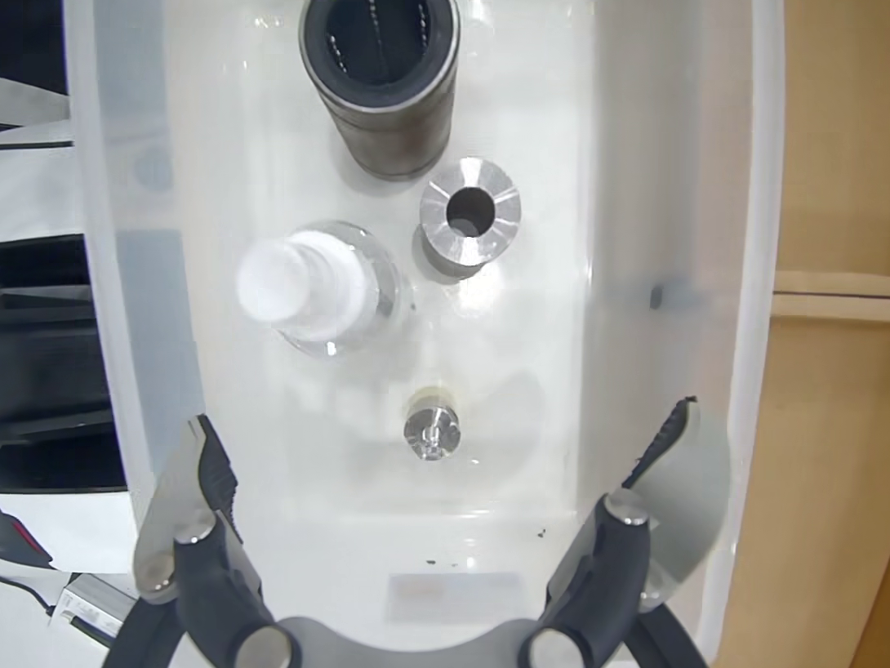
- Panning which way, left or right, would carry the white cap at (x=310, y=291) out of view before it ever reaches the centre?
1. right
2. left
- 1
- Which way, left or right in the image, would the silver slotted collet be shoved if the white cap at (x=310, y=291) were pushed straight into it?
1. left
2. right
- 2
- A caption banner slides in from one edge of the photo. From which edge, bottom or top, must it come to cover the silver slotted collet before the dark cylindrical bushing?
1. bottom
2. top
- 1
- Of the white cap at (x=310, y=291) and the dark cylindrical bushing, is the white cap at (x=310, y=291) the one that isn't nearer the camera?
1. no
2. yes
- 1
